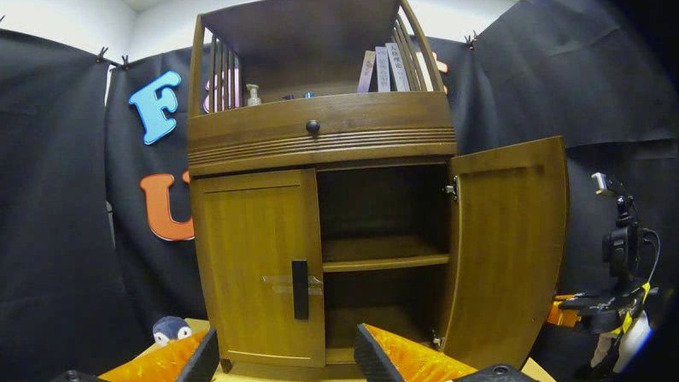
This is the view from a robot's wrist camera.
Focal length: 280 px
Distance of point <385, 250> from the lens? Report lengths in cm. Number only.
60
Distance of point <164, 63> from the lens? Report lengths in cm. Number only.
90
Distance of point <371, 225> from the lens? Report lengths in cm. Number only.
84
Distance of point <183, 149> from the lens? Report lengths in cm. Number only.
89
